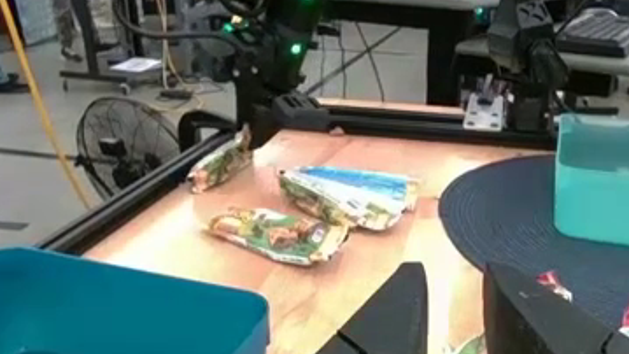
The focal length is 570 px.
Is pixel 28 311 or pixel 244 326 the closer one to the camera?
pixel 244 326

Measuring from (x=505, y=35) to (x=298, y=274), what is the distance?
0.397 m

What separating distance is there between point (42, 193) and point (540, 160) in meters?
2.295

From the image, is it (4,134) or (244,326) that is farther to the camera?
(4,134)

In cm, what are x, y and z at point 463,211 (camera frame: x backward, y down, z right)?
(-52.1, 3.2, 14.1)

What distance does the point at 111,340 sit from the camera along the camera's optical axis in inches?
13.63

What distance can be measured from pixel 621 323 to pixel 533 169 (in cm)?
28.1

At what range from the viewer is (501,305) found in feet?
0.284

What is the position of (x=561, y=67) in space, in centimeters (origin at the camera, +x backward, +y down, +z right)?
(-65.5, -13.4, 30.1)

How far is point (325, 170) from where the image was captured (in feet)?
1.979

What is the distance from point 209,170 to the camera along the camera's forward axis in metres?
0.598

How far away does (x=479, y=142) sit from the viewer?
0.697m

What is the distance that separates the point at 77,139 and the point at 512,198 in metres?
1.747

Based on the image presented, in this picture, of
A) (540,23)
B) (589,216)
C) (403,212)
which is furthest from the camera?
(540,23)

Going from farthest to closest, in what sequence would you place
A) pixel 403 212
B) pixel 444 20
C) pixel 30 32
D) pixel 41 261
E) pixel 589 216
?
pixel 30 32 → pixel 444 20 → pixel 403 212 → pixel 589 216 → pixel 41 261

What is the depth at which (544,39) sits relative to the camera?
0.644 m

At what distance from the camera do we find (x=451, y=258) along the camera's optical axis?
17.63 inches

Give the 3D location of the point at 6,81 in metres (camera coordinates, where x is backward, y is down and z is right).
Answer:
(-3.821, -0.593, -1.890)

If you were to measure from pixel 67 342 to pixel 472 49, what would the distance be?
81.8cm

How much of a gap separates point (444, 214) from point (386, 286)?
436mm

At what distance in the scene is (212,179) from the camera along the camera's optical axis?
601mm

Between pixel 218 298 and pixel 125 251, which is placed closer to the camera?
pixel 218 298

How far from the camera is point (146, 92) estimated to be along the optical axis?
11.963ft
